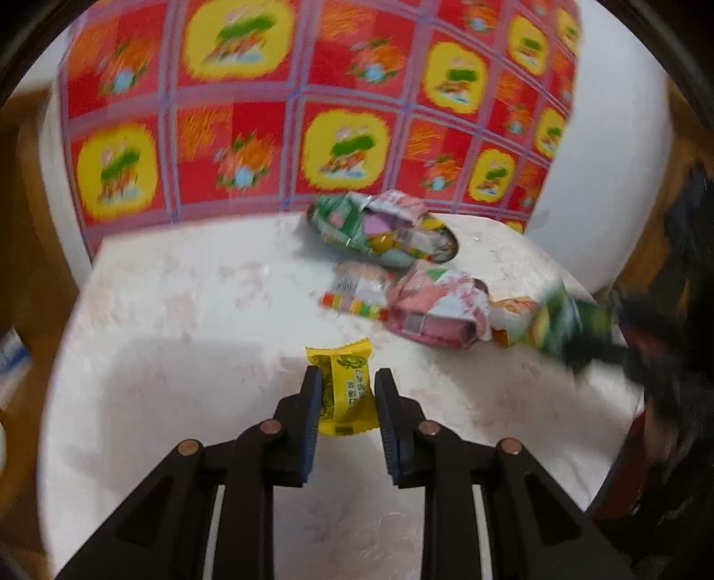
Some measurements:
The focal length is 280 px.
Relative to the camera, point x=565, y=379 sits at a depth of 18 cm.
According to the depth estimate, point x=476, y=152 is 37 cm from the camera.
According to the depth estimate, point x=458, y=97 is 29 cm from the camera.
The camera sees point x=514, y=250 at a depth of 35 cm.
